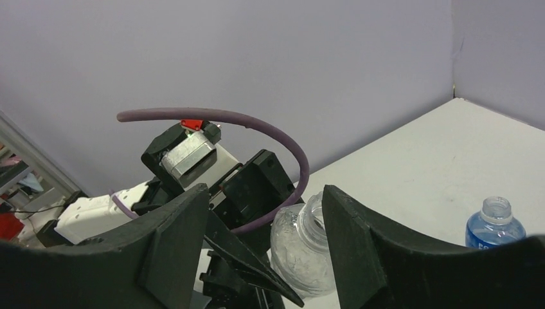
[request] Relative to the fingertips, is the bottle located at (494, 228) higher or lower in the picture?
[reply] lower
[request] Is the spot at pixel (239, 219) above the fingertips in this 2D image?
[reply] no
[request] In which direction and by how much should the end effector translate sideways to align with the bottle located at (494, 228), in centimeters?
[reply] 28.3 to the right
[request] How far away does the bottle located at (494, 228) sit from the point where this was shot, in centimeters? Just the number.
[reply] 34.5
